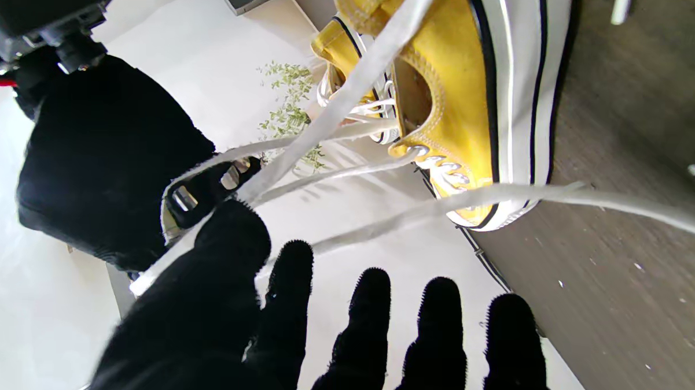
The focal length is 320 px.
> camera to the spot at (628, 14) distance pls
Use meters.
0.104 meters
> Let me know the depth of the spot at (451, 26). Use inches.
4.4 inches
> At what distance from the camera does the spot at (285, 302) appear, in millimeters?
101 millimeters
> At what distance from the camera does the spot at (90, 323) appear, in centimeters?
52.6 centimeters
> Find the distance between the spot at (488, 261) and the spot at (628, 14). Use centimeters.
42.7 centimeters
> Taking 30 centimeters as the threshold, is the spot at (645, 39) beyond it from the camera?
Nope
